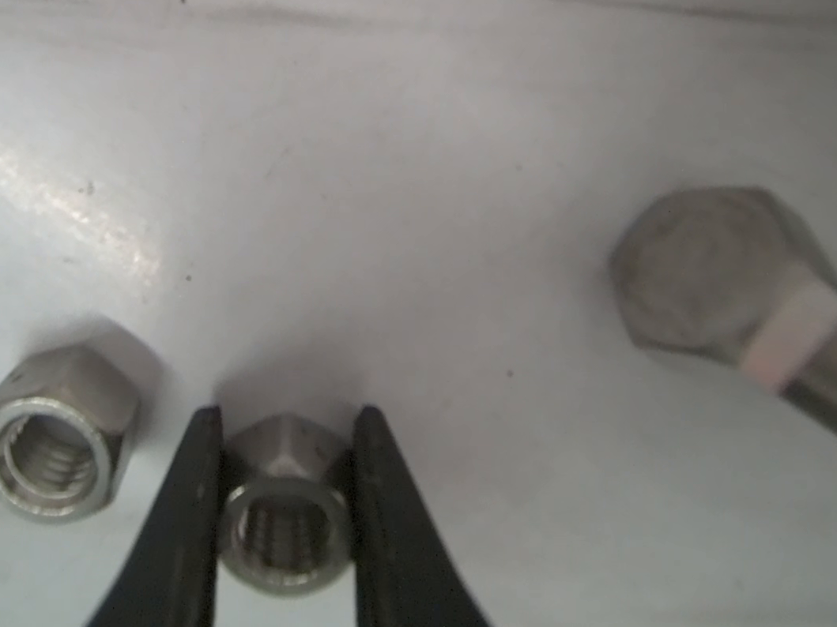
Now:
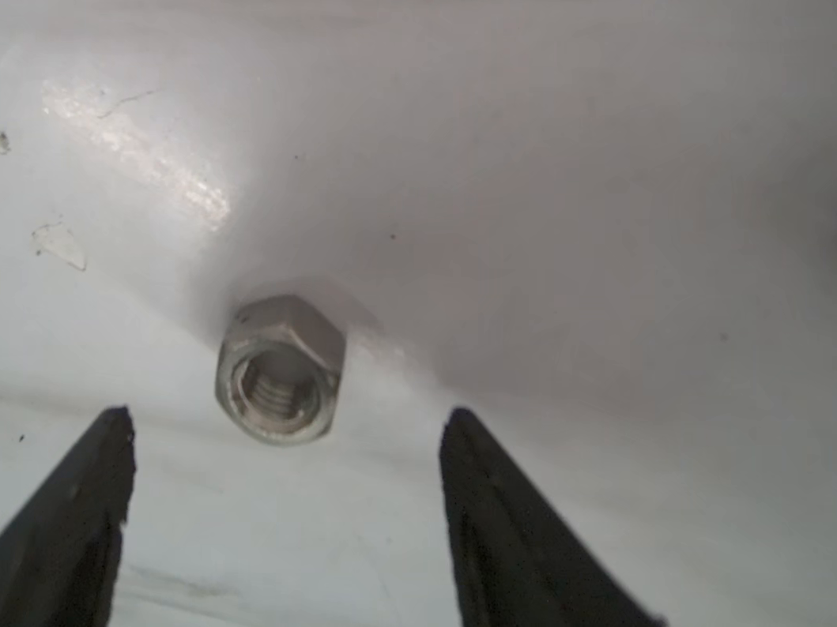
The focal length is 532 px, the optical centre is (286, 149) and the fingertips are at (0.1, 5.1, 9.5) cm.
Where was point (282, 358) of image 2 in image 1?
[56, 421]
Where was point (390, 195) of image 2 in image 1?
[184, 232]
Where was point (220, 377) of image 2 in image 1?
out of view
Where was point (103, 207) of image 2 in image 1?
out of view
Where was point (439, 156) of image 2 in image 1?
[234, 191]
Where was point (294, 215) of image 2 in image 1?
[81, 255]
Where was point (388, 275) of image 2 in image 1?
[185, 320]
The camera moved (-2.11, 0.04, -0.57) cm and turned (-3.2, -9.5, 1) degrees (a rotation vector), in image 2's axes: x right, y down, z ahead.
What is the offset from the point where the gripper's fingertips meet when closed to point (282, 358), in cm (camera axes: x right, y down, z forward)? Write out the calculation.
Same point in image 1: (56, 421)
Lens distortion: small
Without the rotation = (56, 421) rotated by (3.2, 9.5, -1) degrees = (163, 374)
Parallax in x = 163 − 282 = -119 px
Pixels from centre = 163 − 286 = -123 px
Depth = (focal length × move right − pixels from centre × move ahead) ÷ parallax = (532 × (-2.11) − (-123) × (-0.57)) ÷ (-119) = (-1122.52 − 70.11) ÷ (-119) = -1192.63 ÷ (-119) = 10.0 cm
Right of the camera ≈ -0.1 cm
Down from the camera ≈ 3.7 cm
Offset = (right, down, depth) − fingertips = (-0.1, 3.7, 10.0) − (0.1, 5.1, 9.5) = (-0.2, -1.4, 0.5) cm
Between the fingers? maybe
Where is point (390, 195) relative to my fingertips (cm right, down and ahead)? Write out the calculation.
Same point in image 1: (184, 232)
Lens distortion: small
Without the rotation = (184, 232) rotated by (3.2, 9.5, -1) degrees = (275, 202)
Parallax in x = 275 − 390 = -115 px
Pixels from centre = 275 − 286 = -11 px
Depth = (focal length × move right − pixels from centre × move ahead) ÷ parallax = (532 × (-2.11) − (-11) × (-0.57)) ÷ (-115) = (-1122.52 − 6.27) ÷ (-115) = -1128.79 ÷ (-115) = 9.8 cm
Right of the camera = (x − centre x) × depth ÷ focal length = (390 − 286) × 9.8 ÷ 532 = 1.9 cm
Down from the camera = (y − centre y) × depth ÷ focal length = (195 − 149) × 9.8 ÷ 532 = 0.8 cm
Offset = (right, down, depth) − fingertips = (1.9, 0.8, 9.8) − (0.1, 5.1, 9.5) = (1.8, -4.3, 0.3) cm
Between the fingers? no
